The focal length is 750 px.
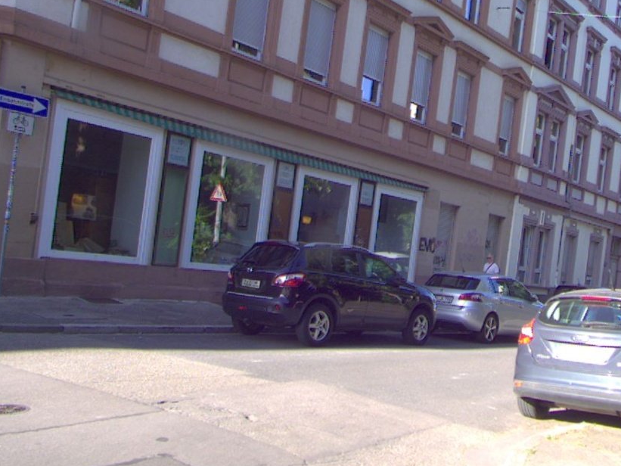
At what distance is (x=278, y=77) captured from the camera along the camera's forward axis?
654 inches

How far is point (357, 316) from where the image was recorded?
482 inches

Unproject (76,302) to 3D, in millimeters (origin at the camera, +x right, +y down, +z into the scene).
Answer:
(-3845, 1114, 13069)

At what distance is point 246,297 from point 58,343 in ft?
9.93

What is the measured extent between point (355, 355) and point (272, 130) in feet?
22.8

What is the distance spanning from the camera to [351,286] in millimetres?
12067

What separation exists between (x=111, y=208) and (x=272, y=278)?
5.42m

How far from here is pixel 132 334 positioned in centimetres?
1139

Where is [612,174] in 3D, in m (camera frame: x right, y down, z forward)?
(12.89, -2.44, 30.61)

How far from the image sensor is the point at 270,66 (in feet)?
53.3

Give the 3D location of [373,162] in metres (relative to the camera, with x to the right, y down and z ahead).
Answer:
(1.64, -1.75, 19.13)

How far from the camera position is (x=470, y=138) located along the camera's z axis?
2231cm

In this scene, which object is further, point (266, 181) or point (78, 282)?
point (266, 181)

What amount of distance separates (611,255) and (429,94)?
50.5ft

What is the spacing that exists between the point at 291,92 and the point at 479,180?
8163 millimetres

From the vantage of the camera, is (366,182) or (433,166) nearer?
(366,182)

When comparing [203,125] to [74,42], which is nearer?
[74,42]

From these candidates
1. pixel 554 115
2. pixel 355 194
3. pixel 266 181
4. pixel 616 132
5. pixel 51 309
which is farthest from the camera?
pixel 616 132

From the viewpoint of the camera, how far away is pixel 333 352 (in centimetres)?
1106

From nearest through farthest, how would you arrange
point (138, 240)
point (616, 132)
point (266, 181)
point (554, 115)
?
point (138, 240)
point (266, 181)
point (554, 115)
point (616, 132)

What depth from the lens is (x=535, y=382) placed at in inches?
288

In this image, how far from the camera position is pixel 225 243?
1667cm

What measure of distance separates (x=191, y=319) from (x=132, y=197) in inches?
126
